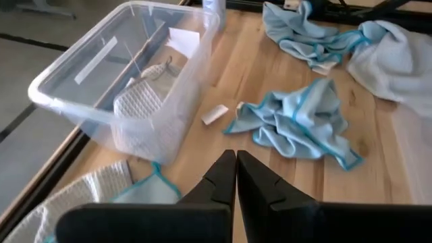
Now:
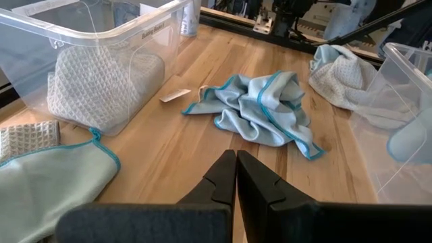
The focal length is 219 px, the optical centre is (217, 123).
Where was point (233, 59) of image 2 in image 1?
[265, 53]
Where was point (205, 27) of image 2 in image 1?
[232, 12]
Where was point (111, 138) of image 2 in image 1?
[169, 166]
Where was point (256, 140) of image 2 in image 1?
[293, 156]
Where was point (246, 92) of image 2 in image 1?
[280, 108]
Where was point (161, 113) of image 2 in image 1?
[205, 135]
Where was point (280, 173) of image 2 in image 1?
[317, 187]
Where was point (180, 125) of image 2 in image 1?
[223, 144]
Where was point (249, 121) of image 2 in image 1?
[285, 137]
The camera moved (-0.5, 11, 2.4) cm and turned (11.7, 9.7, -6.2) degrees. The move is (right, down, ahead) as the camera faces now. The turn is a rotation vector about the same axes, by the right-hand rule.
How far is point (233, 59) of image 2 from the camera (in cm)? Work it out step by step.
In image 1: (265, 53)
Lens distortion: small
Without the rotation = (265, 53) rotated by (-11.7, -9.7, 6.2) degrees = (230, 104)
Shift in y = 104 - 59 = 45 px
Pixels from centre = 104 - 123 = -19 px
Depth = (focal length · move down - pixels from centre · move ahead) / shift = (219 · 11 - (-19) · 2.4) / 45 = (2409 - (-45.6)) / 45 = 2454.6 / 45 = 54.5 cm
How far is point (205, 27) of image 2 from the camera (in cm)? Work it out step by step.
In image 1: (232, 12)
Lens distortion: small
Without the rotation = (232, 12) rotated by (-11.7, -9.7, 6.2) degrees = (204, 64)
Shift in y = 64 - 27 = 37 px
Pixels from centre = 64 - 123 = -59 px
Depth = (focal length · move down - pixels from centre · move ahead) / shift = (219 · 11 - (-59) · 2.4) / 37 = (2409 - (-141.6)) / 37 = 2550.6 / 37 = 68.9 cm
